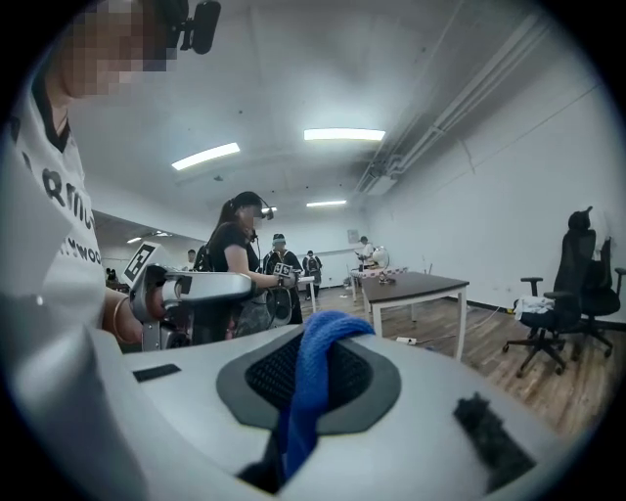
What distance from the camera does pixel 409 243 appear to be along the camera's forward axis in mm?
3434

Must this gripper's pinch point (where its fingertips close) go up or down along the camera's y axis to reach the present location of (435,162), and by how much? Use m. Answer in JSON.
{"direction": "up", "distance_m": 1.799}

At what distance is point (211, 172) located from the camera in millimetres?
2853

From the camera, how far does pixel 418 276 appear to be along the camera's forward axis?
148.9 cm

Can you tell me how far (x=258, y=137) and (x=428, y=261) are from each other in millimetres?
4416

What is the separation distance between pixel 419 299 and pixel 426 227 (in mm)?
2637

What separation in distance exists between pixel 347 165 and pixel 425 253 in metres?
2.891

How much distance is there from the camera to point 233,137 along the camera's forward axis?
2.213 meters

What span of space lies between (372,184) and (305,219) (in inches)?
110.11

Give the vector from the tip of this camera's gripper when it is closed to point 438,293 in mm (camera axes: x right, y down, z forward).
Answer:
(886, 239, 761)

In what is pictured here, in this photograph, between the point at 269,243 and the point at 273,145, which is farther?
the point at 269,243

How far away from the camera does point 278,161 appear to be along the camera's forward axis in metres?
3.010

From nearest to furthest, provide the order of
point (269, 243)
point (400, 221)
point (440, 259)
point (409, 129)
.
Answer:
point (409, 129) < point (440, 259) < point (400, 221) < point (269, 243)

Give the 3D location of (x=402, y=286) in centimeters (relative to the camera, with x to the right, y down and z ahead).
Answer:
(77.1, 30.4, 120.4)

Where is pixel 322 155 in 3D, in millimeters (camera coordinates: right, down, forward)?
(128, -2253, 3049)

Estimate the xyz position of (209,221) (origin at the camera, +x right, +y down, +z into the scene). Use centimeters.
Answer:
(-361.3, -104.4, 430.1)

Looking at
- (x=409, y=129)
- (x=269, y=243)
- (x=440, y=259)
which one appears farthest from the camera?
(x=269, y=243)

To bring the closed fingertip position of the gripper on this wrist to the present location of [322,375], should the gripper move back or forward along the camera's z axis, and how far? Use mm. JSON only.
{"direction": "back", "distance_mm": 23}

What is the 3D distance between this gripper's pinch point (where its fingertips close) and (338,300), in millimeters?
3945

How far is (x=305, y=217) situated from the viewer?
18.192ft

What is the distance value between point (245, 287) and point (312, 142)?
3.521 meters

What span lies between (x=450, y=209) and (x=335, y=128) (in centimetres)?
239.6

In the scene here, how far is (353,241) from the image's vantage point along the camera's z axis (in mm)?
5696

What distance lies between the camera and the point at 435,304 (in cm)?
224.2

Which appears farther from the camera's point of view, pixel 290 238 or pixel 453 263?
pixel 290 238

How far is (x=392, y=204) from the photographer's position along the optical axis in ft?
12.842

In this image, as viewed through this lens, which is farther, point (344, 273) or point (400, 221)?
point (344, 273)
